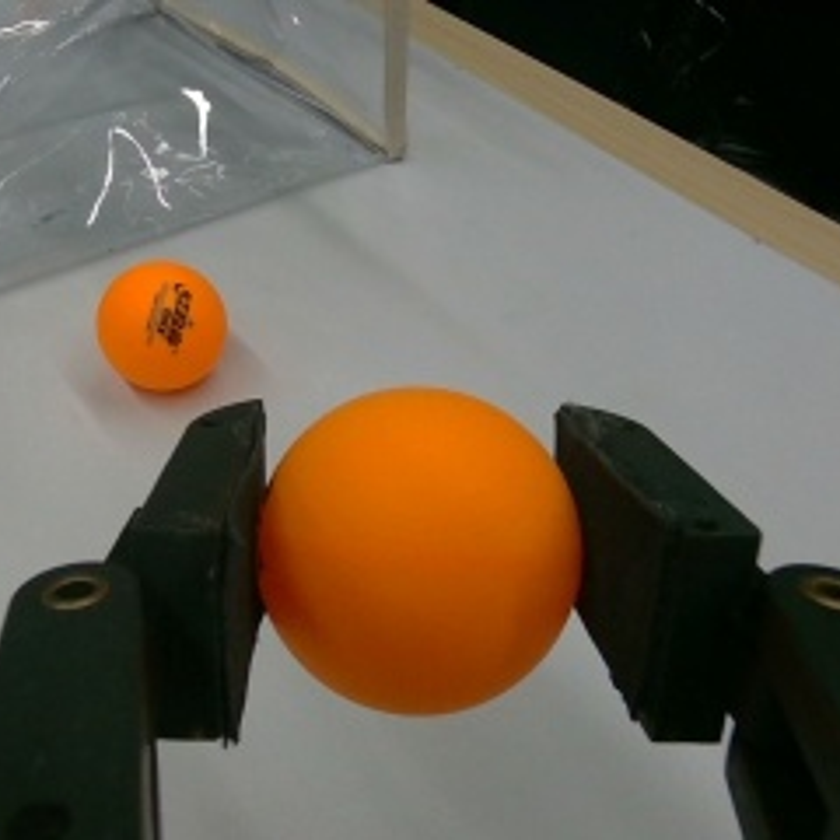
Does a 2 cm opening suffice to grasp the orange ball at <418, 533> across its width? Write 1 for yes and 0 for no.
0
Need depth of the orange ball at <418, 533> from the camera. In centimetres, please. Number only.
7.5
